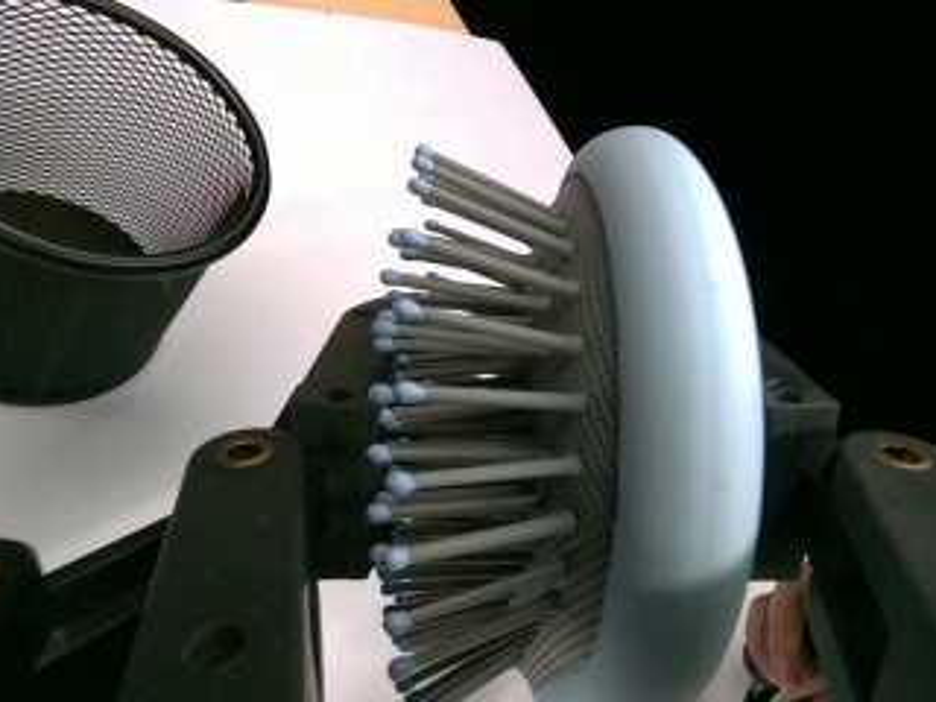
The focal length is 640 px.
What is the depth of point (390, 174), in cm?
38.0
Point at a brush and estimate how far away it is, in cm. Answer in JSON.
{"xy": [568, 396], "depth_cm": 8.0}
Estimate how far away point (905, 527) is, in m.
0.06
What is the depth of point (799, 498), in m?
0.08
